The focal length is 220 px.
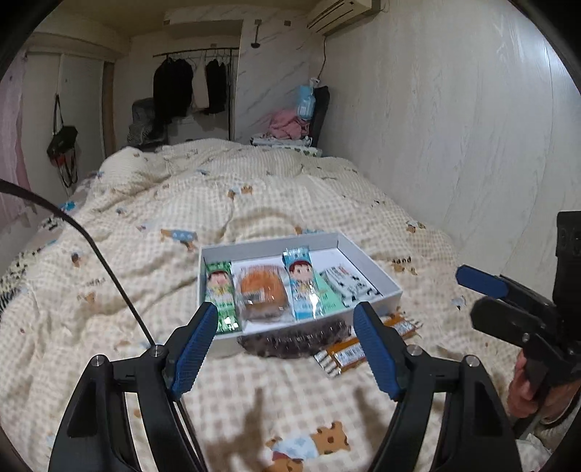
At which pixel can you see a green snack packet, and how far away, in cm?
[222, 294], 27.9 cm

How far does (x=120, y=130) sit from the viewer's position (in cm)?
186.6

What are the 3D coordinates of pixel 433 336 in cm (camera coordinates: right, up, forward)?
(21.2, -12.6, 24.7)

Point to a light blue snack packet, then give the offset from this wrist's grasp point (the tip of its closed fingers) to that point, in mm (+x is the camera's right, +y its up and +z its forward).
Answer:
(301, 287), offset (24, -19, 168)

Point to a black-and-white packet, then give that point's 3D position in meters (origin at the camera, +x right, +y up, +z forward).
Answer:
(350, 285), at (0.096, -0.055, 0.312)

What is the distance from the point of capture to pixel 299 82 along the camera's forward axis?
170.0 cm

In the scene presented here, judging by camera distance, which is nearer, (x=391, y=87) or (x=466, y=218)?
(x=466, y=218)

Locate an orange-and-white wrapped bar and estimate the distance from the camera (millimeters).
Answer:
(349,354), 206 millimeters

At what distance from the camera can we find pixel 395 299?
27.2 cm

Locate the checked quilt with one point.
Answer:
[145, 225]

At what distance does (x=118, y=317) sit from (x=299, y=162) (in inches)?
38.07

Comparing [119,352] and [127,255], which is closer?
[119,352]

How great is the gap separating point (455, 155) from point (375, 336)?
0.795m

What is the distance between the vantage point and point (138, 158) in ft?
2.353

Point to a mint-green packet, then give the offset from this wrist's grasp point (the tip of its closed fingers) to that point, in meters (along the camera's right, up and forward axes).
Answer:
(329, 296), offset (0.062, -0.033, 0.171)

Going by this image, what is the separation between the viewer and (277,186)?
19.64 inches

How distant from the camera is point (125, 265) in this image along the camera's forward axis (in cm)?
28.9

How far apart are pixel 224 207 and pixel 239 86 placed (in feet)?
6.007

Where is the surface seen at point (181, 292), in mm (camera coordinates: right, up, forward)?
(-150, -65, 294)

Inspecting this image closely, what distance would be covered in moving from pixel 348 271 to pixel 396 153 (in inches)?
31.16

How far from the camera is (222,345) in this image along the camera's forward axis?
0.704 ft

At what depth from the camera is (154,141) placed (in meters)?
1.808
